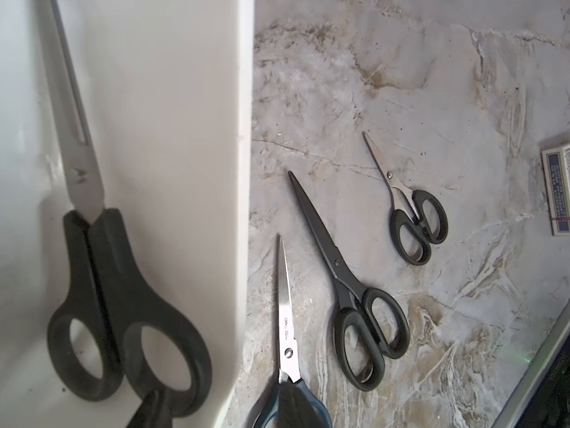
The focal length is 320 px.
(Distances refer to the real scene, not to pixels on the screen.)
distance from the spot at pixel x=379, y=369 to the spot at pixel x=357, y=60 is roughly 230 mm
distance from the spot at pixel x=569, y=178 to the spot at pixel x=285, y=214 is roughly 324 mm
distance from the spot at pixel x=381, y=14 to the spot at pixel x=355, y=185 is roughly 137 mm
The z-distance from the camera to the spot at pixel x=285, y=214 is 236 mm.
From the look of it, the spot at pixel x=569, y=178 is 387 mm from the camera.
